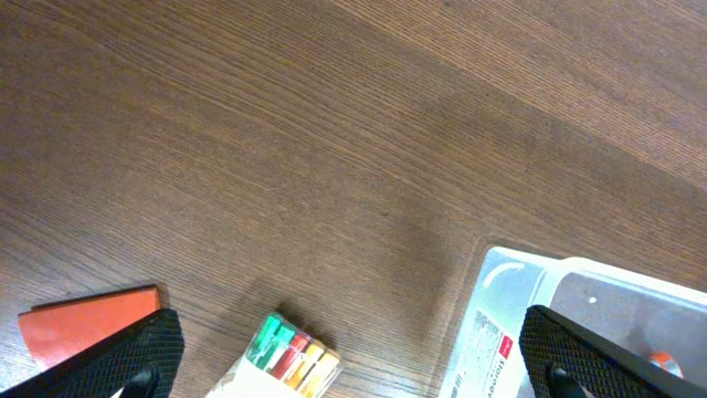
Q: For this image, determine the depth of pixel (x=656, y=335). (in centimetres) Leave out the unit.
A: 31.7
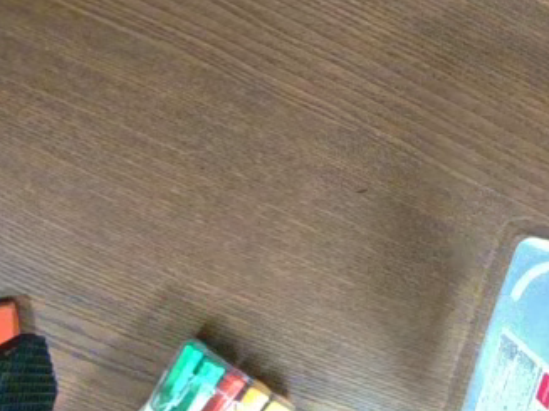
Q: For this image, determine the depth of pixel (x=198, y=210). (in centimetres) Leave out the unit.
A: 28.4
